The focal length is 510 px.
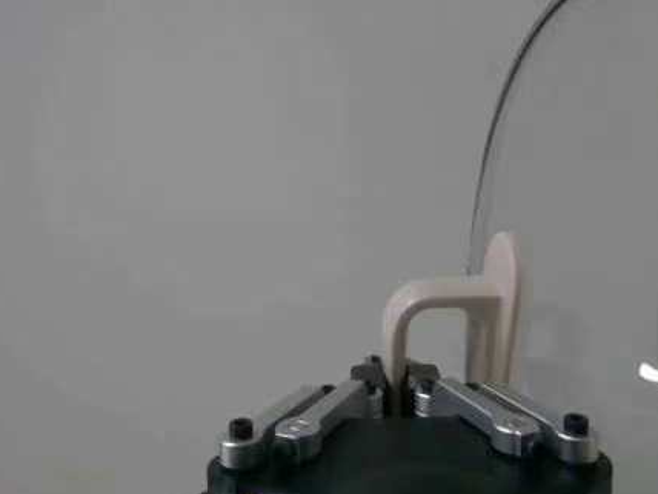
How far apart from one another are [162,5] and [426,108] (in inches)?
12.30

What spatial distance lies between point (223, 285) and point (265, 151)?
0.568ft

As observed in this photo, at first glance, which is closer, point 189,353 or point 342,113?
point 342,113

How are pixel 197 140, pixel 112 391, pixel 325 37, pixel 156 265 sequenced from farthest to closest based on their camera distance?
pixel 112 391, pixel 156 265, pixel 197 140, pixel 325 37

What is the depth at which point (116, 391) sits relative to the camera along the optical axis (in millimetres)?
703

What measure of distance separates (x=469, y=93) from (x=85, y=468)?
2.387ft

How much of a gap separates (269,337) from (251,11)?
375 millimetres

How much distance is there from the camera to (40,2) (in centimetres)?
59.6

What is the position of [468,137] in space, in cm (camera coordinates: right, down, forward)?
(14.7, -11.5, 52.3)

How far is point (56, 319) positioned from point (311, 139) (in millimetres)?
424

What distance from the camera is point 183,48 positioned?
57.4 centimetres

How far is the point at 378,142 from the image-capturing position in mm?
548

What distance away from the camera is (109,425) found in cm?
72.0

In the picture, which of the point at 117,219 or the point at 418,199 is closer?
the point at 418,199

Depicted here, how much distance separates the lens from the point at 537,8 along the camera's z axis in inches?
18.87

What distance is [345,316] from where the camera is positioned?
60.6 cm

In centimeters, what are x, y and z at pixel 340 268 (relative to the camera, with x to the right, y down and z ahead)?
(1.5, 2.5, 59.3)

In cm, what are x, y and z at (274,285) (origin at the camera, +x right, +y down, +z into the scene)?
(-6.5, 4.6, 61.8)

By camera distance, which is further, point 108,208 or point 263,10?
point 108,208

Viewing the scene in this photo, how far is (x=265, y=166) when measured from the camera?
58.6 centimetres

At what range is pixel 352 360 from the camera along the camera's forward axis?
24.41 inches

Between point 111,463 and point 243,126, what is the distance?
51.7cm

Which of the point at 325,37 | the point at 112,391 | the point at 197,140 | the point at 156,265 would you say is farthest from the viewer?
the point at 112,391
